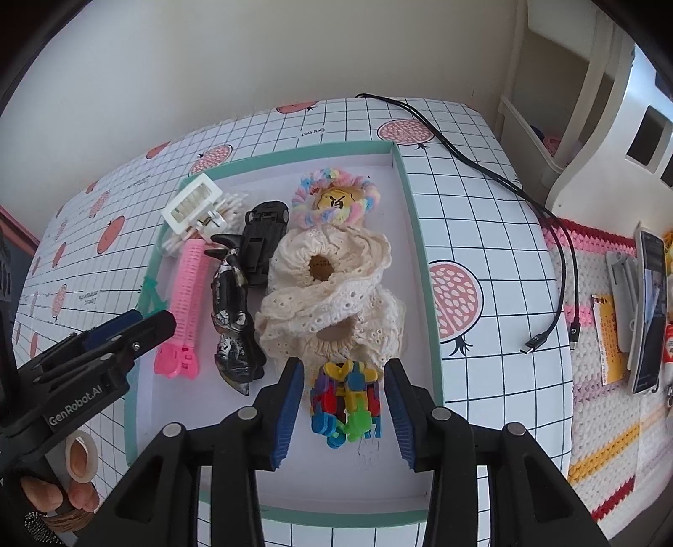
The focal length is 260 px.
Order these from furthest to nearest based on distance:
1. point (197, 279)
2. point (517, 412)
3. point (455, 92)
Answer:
point (455, 92)
point (197, 279)
point (517, 412)

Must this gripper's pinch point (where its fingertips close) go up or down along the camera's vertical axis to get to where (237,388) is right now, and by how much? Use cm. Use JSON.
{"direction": "down", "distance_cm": 2.3}

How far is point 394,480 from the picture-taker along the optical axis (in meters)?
0.13

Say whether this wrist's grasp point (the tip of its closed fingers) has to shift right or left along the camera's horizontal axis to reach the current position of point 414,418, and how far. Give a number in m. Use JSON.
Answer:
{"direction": "right", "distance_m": 0.023}

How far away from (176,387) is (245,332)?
9.2 centimetres

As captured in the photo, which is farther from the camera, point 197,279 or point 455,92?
point 455,92

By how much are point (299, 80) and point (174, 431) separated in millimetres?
502

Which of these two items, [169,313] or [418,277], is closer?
[169,313]

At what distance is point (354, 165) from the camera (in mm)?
230

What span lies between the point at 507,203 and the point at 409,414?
23.1 cm

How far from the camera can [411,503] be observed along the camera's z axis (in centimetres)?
12.3

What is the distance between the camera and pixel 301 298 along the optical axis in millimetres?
130

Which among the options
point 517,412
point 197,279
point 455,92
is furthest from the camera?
point 455,92

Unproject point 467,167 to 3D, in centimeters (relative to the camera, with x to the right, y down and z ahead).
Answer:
(13.5, -13.9, 22.7)

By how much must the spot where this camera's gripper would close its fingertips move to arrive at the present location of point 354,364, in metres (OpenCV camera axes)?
(0.006, 0.001, 0.013)

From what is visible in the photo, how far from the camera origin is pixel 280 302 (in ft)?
0.43

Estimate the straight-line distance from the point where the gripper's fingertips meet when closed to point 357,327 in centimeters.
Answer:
2.7

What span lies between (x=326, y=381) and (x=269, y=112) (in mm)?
392

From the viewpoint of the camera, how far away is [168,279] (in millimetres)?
212

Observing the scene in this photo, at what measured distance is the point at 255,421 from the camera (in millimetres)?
72

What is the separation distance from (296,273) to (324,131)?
23.1 centimetres

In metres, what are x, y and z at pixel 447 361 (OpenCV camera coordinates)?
(0.072, 0.044, 0.162)

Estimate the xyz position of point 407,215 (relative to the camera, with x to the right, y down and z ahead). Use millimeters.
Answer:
(51, -64, 191)

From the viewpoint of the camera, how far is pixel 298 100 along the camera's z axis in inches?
14.53

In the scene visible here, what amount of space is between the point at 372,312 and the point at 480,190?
17.8 cm

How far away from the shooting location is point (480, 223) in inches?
7.84
